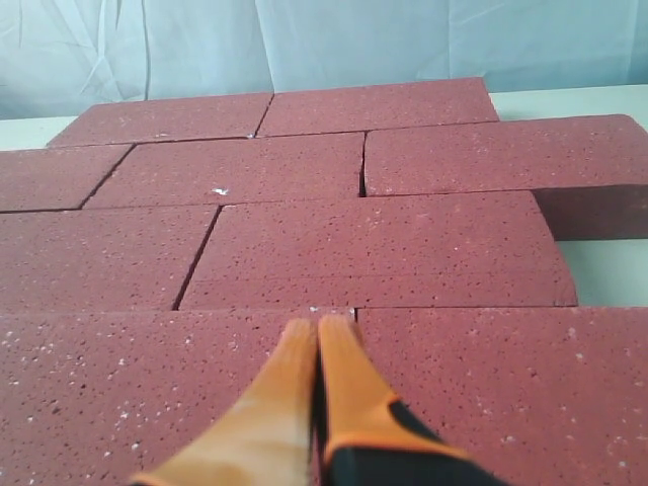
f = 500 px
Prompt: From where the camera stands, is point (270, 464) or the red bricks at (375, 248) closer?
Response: Point (270, 464).

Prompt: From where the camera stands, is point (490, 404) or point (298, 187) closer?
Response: Point (490, 404).

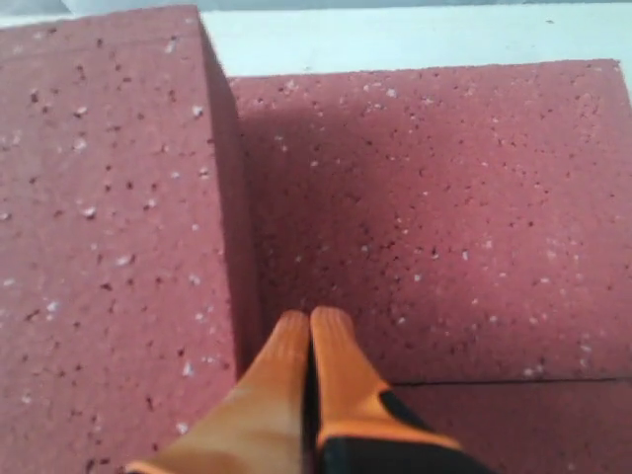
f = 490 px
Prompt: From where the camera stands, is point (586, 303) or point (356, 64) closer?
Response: Point (586, 303).

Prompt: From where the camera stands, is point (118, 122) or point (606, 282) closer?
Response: Point (118, 122).

